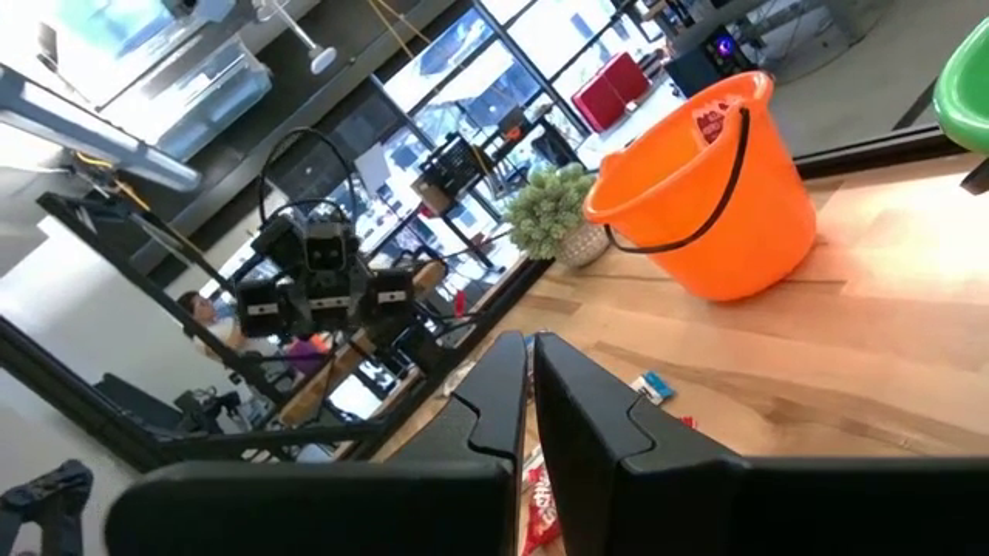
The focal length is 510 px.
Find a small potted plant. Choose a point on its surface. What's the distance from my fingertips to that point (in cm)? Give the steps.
Where the fingertips would meet: at (541, 360), depth ≈ 10.9 cm
Small potted plant: at (553, 233), depth ≈ 66.9 cm
Ahead = object depth - fingertip depth = 66.9 - 10.9 = 56.0 cm
Right of the fingertips ≈ 7.1 cm
Down from the fingertips ≈ -7.3 cm
Straight-line distance = √(ahead² + right² + down²) = √(56.0² + 7.1² + (-7.3)²) = 56.9 cm
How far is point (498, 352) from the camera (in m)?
0.093
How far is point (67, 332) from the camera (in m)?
3.507
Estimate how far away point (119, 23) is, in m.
2.773
